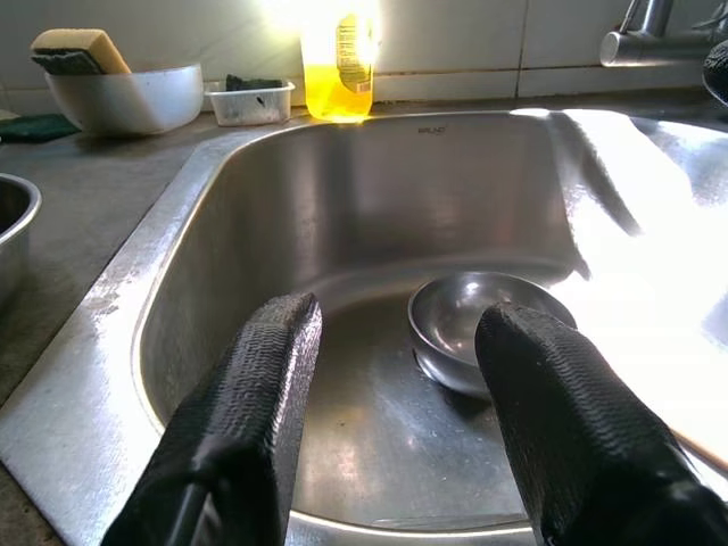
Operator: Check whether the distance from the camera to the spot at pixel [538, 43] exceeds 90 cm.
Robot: No
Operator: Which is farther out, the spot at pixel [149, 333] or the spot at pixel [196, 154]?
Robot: The spot at pixel [196, 154]
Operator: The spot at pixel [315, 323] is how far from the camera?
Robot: About 9.6 cm
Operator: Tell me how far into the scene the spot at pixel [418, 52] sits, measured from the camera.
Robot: About 53.5 cm
